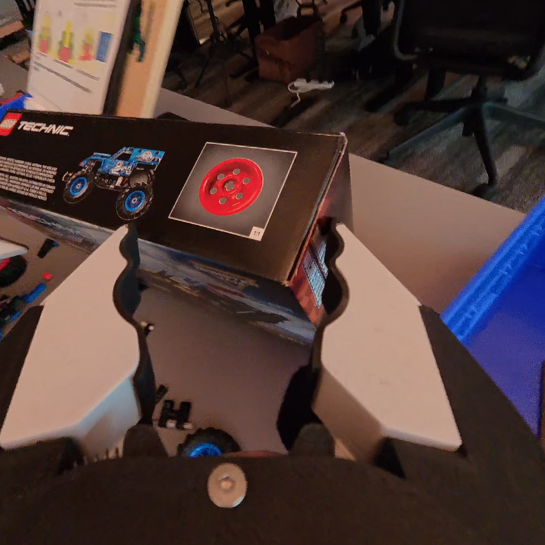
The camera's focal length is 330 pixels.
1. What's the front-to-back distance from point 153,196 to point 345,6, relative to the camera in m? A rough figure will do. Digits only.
2.76
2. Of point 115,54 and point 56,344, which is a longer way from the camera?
point 115,54
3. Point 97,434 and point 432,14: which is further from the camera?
point 432,14
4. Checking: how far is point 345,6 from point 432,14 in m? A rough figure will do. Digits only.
2.35
